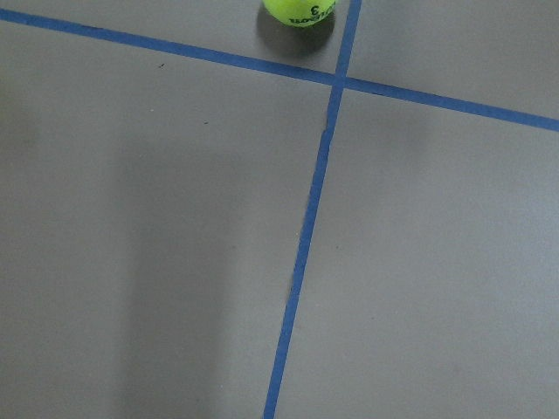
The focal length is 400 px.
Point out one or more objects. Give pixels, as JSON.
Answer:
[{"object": "ball", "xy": [299, 11]}]

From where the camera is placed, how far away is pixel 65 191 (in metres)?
0.368

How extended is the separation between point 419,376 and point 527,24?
33.2 centimetres

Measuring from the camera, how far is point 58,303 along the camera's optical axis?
0.373m

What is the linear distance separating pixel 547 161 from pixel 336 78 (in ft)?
0.666

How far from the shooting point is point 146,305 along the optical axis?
37.2 cm

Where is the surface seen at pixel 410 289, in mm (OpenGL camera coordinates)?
(118, -74, -368)

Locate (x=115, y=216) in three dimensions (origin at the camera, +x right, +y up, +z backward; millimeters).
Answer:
(-150, -8, -369)

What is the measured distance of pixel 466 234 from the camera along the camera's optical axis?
36.5 centimetres

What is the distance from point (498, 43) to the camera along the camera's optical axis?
14.11 inches

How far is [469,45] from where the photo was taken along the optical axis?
359 mm

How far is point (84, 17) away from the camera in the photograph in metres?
0.362

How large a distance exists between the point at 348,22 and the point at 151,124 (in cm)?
19.9

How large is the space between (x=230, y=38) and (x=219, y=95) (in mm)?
51

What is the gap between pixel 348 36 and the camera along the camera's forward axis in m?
0.360
